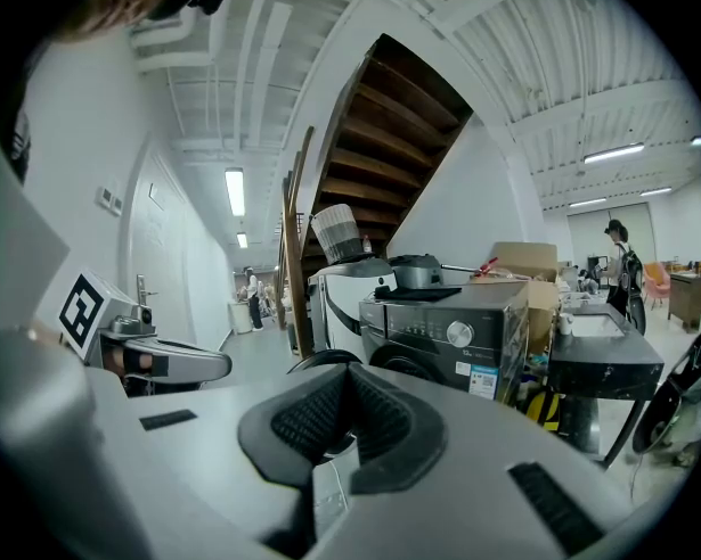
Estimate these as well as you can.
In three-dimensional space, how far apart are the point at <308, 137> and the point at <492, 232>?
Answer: ~6.4 feet
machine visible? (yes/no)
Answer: yes
